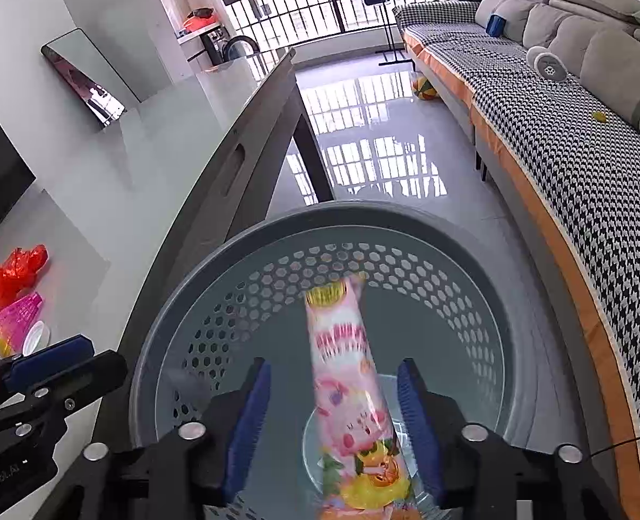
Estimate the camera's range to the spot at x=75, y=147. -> Around 1.617 m.
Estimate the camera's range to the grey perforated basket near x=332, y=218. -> Around 0.258 m.
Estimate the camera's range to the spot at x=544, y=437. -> Around 0.574 m.
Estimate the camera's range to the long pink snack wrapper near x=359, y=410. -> Around 0.112 m.
